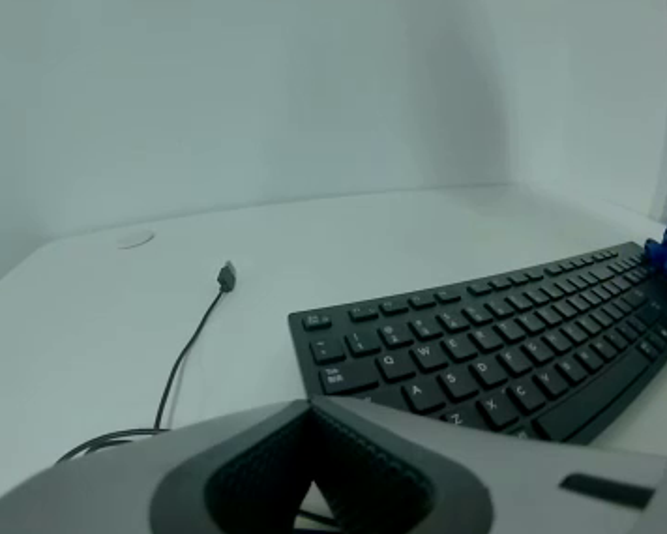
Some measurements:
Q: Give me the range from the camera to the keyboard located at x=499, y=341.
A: Around 0.140 metres
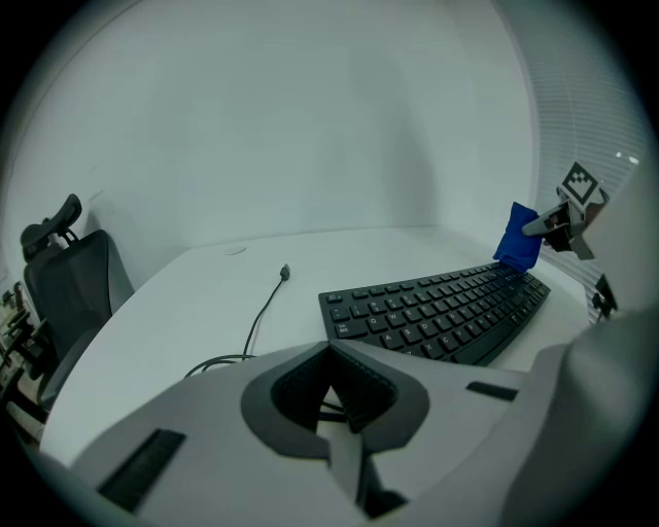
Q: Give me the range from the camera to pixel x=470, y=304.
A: Around 0.140 metres
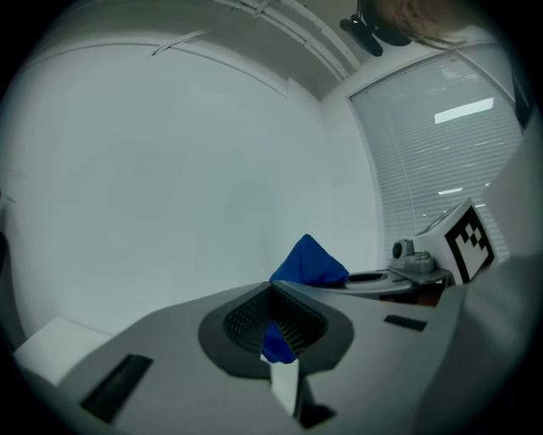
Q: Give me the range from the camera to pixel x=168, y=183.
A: Around 0.288 metres
